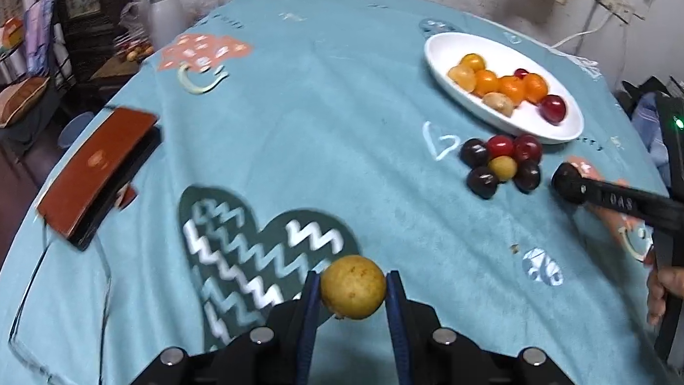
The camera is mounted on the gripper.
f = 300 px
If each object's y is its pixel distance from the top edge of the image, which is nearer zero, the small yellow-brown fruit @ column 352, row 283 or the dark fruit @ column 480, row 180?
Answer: the dark fruit
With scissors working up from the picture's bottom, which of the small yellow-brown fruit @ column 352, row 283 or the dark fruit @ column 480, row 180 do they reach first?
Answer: the small yellow-brown fruit
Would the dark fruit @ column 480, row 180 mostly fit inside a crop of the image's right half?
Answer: yes
